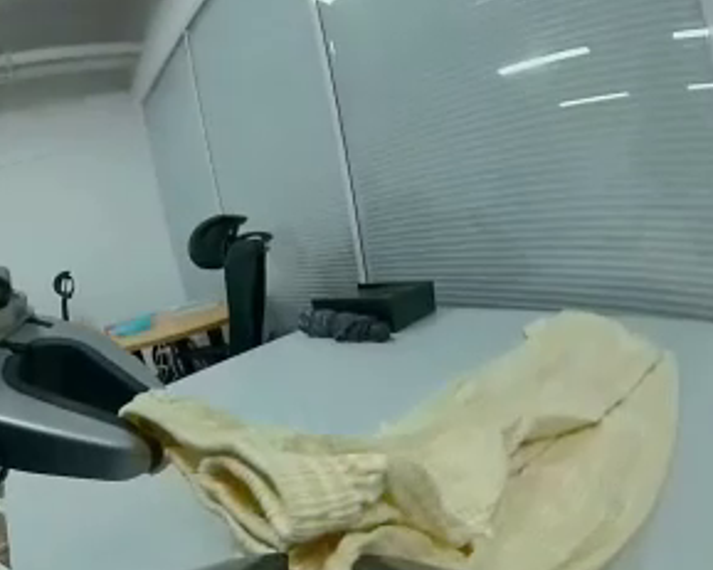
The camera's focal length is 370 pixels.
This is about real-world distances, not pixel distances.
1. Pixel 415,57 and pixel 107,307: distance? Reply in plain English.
About 2.58 meters.
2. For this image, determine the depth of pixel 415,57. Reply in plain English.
Roughly 1.02 meters.
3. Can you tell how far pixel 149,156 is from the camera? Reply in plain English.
2.67 meters or so.
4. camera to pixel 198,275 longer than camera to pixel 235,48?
Yes
